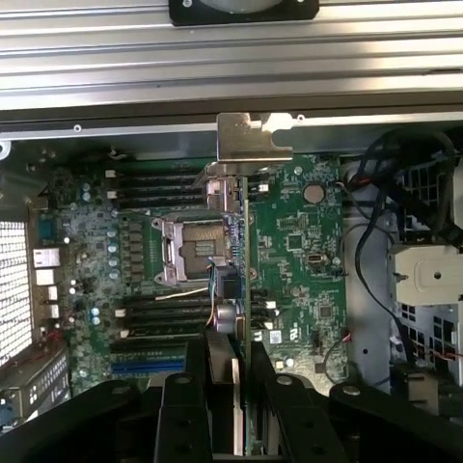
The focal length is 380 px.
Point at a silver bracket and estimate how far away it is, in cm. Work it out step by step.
Location: (432, 275)
Edge pixels: (442, 246), (442, 303)
Apparent size = 303 - 246 = 57 px
True size ≈ 4.7 cm
Depth = focal length · true size / apparent size = 380 · 4.7 / 57 = 31.3 cm
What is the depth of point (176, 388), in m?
0.108
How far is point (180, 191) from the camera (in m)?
0.380
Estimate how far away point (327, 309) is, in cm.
39.1
